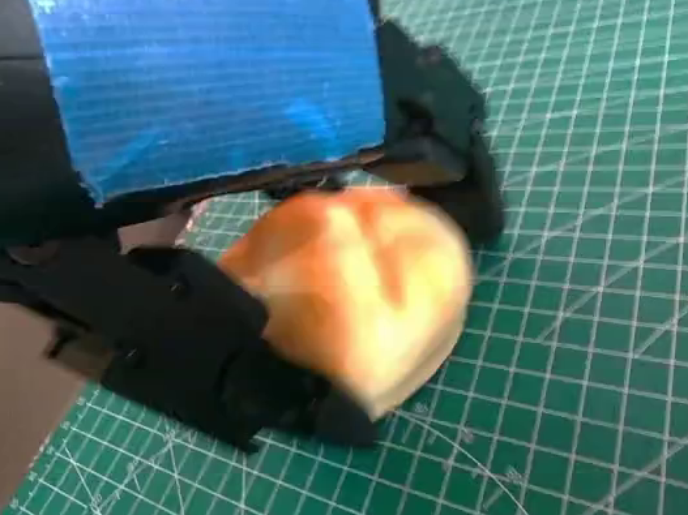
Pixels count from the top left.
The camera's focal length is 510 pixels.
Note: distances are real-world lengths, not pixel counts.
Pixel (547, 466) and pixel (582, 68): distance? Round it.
6 inches.
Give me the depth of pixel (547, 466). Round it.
5 inches.
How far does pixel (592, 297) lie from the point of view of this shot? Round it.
5 inches.
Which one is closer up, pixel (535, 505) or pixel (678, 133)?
Pixel (535, 505).
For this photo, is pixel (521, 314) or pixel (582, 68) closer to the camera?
Pixel (521, 314).
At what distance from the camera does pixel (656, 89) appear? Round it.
7 inches.
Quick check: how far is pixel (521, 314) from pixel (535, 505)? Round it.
2 inches.
